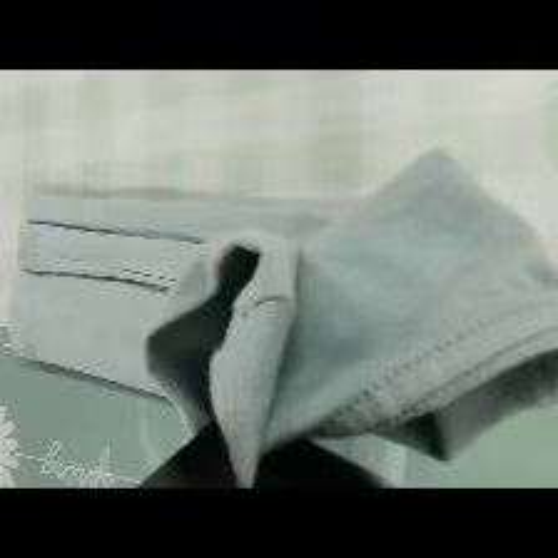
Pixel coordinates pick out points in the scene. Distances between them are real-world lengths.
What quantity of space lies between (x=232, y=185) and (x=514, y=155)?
207 millimetres

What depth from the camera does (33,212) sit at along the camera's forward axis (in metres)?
0.574

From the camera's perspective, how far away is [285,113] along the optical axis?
17.27 inches

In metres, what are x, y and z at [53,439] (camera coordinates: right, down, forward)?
(-0.191, 0.131, 0.579)

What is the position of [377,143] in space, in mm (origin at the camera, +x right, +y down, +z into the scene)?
(97, -119, 407)

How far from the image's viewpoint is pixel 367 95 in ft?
1.337

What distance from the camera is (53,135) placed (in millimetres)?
555

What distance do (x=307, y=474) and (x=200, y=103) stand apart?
1.309 feet

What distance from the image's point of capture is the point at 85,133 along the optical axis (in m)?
0.535

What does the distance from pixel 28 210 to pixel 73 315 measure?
0.393 ft

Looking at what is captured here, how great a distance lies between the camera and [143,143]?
0.504m

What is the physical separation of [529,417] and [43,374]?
0.442 metres

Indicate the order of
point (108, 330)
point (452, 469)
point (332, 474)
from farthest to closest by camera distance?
point (108, 330), point (452, 469), point (332, 474)

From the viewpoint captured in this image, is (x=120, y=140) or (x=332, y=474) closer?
(x=332, y=474)

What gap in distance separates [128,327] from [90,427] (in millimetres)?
111

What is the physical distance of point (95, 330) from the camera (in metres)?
0.541

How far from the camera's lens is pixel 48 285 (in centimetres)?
56.8

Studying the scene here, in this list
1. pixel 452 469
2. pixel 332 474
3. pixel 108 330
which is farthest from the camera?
pixel 108 330

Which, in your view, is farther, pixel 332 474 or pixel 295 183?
pixel 295 183

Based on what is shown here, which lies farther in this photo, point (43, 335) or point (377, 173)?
point (43, 335)

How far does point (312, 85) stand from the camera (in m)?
0.426

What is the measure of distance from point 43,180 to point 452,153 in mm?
384

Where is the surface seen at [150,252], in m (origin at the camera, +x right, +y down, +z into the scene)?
(-0.081, -0.051, 0.505)
